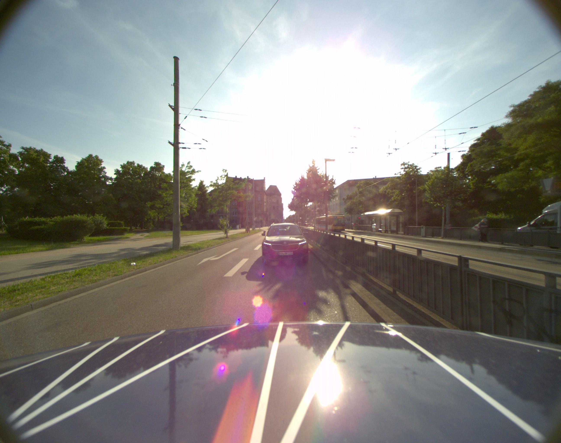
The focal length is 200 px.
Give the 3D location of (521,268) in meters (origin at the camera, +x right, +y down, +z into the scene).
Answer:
(9.23, 1.71, 7.57)

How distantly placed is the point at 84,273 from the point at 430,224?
37413mm

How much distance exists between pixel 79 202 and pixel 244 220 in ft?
133

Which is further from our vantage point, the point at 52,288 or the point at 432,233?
the point at 432,233

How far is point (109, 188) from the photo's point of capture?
30.4 m

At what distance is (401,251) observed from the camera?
472 inches

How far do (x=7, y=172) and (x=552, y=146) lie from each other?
5490 centimetres

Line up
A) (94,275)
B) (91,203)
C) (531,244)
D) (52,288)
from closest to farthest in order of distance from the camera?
1. (52,288)
2. (94,275)
3. (531,244)
4. (91,203)

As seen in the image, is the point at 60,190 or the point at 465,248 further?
the point at 60,190

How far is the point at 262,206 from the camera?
70.2m

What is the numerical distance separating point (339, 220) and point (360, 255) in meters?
34.1

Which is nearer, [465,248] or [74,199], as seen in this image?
[465,248]

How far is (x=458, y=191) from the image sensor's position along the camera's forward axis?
15.0m

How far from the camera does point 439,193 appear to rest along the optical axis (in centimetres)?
1576

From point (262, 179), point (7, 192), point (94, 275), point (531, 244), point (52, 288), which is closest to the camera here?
point (52, 288)

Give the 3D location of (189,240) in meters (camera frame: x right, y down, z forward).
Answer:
(-8.43, 1.55, 18.09)

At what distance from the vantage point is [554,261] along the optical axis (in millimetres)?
8001

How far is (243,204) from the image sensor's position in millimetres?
65022

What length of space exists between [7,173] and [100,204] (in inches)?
342

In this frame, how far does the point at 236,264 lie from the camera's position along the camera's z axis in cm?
831

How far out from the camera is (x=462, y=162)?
31.4 m

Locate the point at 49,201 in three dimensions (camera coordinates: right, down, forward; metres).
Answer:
(-30.75, -2.96, 26.15)

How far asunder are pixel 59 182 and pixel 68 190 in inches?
75.7
